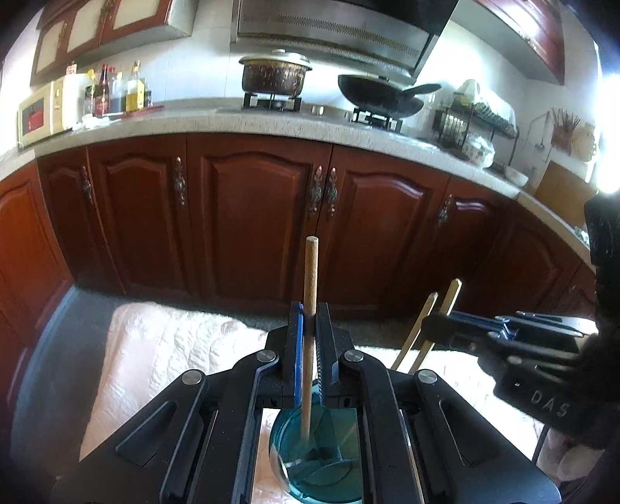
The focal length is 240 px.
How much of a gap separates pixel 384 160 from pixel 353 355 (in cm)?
64.1

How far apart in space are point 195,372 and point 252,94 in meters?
0.89

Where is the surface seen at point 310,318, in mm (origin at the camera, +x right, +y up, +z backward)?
(2, -30, -108)

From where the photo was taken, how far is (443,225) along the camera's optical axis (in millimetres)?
747

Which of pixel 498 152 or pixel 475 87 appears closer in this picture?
pixel 475 87

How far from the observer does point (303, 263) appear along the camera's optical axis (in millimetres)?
807

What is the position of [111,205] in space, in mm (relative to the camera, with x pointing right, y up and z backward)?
(-670, 167, -604)

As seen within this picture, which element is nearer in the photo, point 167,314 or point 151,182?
point 167,314

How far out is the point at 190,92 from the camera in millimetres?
859

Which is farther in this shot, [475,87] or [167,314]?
[475,87]

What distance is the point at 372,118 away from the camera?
0.78 m

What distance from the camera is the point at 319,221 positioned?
2.342 ft

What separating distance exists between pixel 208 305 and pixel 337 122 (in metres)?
0.82

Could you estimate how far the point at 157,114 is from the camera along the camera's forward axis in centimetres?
55.7

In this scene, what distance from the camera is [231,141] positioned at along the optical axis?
55.0 cm

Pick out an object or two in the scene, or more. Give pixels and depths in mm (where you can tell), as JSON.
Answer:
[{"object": "round wooden handle", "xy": [311, 279]}, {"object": "white quilted cloth", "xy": [163, 349], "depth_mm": 259}, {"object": "teal glass cup", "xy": [322, 461]}]

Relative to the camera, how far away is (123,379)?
216 mm

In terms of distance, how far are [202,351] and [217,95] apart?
111.0 cm
